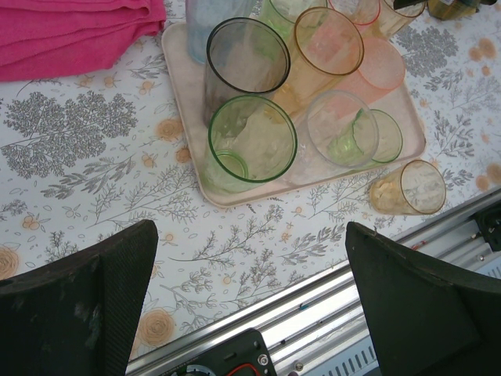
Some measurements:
How far is the tray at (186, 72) laterally from where the fingertips are (inches)?
Answer:
Measured sideways from the fingers, the position of the tray is 3.5 inches to the left.
Would a 5 inches advance of the TCP along its approach vector fall short of the tray?
Answer:
yes
